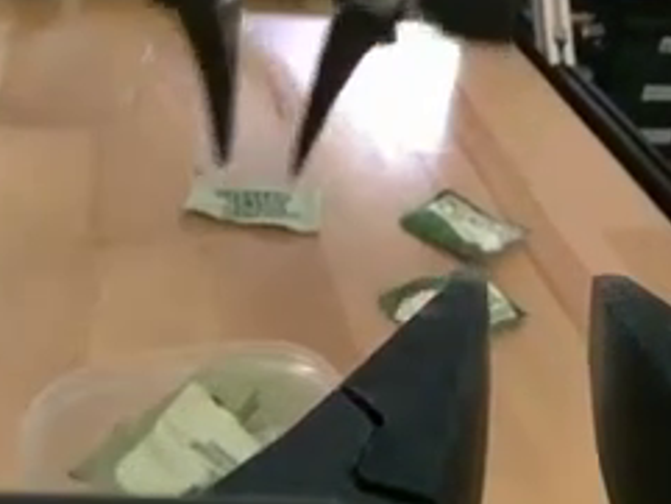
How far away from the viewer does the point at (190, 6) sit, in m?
0.349 m from the camera.
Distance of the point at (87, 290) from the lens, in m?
Approximately 0.356 m.
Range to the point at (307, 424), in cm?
Its depth is about 7.1 cm.
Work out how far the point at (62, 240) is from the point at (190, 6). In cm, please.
Estimated: 10.8 cm.
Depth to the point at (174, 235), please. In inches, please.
It's roughly 15.4 in from the lens.
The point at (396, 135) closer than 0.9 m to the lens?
yes
